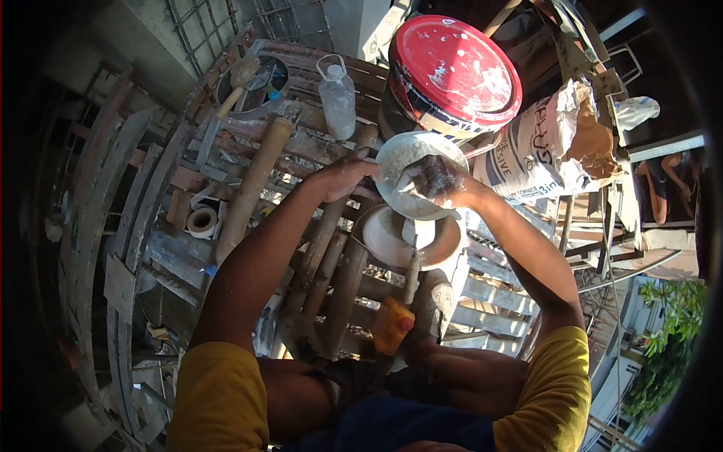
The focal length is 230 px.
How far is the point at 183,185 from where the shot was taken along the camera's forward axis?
57.9 cm

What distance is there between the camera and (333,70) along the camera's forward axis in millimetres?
395

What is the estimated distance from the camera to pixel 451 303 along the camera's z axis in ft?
1.873

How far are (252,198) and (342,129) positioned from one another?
0.320 m

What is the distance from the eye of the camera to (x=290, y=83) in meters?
0.678

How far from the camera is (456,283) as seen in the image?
0.608m

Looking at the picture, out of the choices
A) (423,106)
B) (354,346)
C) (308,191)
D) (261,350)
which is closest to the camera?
(308,191)

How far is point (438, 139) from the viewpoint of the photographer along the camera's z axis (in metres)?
0.388

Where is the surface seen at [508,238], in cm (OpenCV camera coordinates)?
(19.9, 1.5, 26.9)

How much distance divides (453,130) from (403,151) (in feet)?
0.412

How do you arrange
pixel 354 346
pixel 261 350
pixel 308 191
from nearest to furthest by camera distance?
pixel 308 191, pixel 261 350, pixel 354 346

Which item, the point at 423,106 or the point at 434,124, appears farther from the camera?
the point at 434,124

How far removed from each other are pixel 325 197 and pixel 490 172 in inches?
20.11

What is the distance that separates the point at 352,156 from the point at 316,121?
0.426m

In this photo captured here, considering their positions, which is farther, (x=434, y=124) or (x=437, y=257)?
(x=437, y=257)

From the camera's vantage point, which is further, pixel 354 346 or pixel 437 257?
pixel 354 346

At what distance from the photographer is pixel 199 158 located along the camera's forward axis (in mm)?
613

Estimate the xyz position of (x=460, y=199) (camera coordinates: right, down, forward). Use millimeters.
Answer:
(132, -36, 290)

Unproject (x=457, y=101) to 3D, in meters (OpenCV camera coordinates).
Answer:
(0.178, -0.232, 0.358)

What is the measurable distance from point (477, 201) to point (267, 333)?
60.8 cm

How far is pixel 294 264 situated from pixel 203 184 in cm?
40.4

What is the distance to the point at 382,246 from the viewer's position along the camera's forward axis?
63.4 centimetres

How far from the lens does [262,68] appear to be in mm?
612
